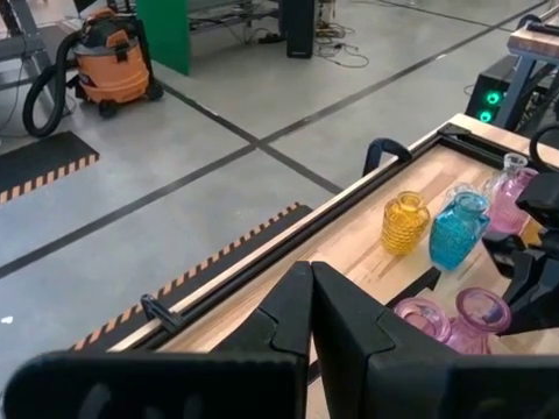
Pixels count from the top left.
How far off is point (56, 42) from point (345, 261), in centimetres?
287.4
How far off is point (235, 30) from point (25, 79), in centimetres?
226.5
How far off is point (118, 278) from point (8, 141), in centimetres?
158.0
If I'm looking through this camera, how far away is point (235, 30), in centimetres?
419.1
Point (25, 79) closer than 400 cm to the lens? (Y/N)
Y.
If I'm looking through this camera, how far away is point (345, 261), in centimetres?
63.4
